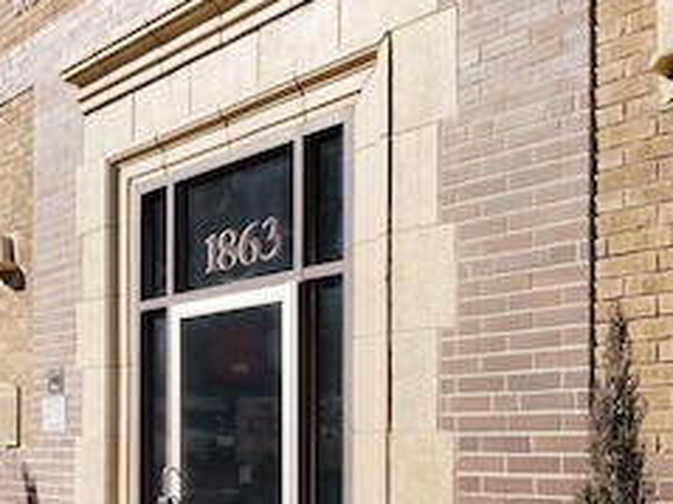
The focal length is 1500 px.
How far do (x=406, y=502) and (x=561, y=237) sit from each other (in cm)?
150

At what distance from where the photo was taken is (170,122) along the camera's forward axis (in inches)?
342

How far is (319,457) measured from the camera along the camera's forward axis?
7.37 meters

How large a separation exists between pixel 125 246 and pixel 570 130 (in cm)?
422

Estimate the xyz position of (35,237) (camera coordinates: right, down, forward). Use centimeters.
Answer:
(-205, -10, 1035)

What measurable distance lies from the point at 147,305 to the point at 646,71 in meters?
4.39

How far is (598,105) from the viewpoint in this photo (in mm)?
5560

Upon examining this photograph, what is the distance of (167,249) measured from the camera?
8.86m

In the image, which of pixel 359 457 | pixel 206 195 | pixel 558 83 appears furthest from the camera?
pixel 206 195

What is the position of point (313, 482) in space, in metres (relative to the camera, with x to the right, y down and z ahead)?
(-0.11, 1.12, 7.37)

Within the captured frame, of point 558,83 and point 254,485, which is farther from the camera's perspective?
point 254,485

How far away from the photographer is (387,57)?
678cm

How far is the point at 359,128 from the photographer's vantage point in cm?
698

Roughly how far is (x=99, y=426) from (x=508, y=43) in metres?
4.25

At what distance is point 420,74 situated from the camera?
258 inches

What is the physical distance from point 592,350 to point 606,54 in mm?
1108

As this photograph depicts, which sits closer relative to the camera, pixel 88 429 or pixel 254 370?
pixel 254 370

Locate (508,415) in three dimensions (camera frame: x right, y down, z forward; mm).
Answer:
(685, 648, 5969)

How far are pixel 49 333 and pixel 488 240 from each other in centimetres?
471

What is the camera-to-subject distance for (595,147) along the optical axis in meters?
5.56

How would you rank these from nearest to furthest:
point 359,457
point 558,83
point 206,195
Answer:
point 558,83 → point 359,457 → point 206,195

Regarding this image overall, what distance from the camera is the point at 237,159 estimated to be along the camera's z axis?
26.7 feet

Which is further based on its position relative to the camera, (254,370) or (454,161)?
(254,370)
